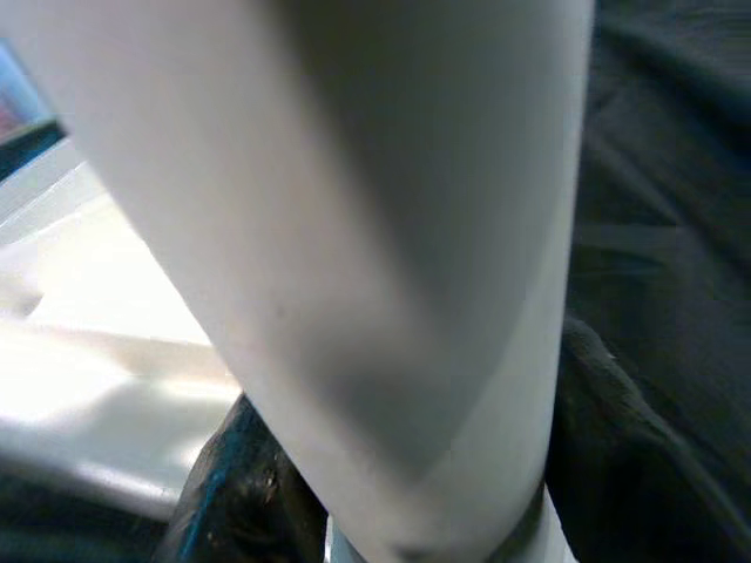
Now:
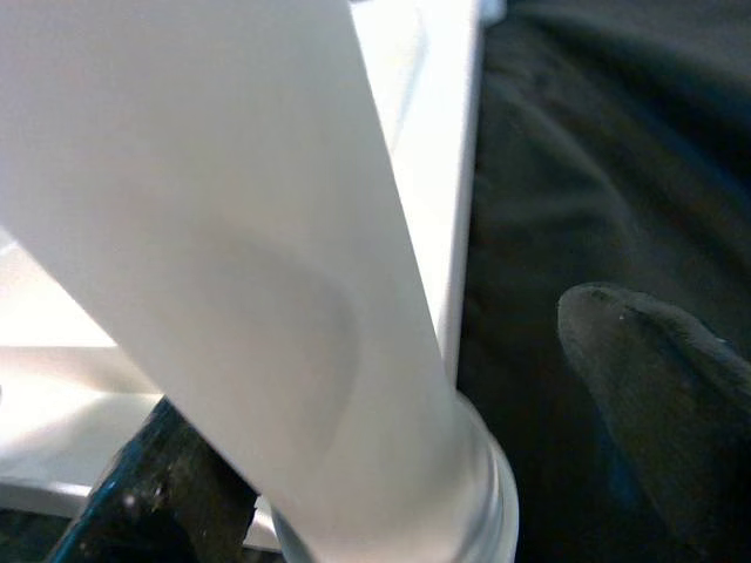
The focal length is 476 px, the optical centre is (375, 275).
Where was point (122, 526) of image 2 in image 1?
on the gripper
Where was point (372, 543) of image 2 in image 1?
out of view
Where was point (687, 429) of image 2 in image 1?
on the gripper
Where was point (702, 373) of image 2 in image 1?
on the gripper
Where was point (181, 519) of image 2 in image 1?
on the gripper
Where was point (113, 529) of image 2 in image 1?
on the gripper
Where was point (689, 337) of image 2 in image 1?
on the gripper
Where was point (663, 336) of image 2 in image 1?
on the gripper
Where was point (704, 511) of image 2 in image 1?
on the gripper
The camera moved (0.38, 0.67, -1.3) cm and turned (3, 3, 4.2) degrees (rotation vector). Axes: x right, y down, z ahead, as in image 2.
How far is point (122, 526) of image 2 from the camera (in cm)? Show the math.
Match in image 1: it moves with the camera, so can't triangulate
Depth by eye ≈ 5.7 cm
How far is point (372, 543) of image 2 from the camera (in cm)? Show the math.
Match in image 1: out of view, so can't triangulate
Depth by eye ≈ 7.7 cm
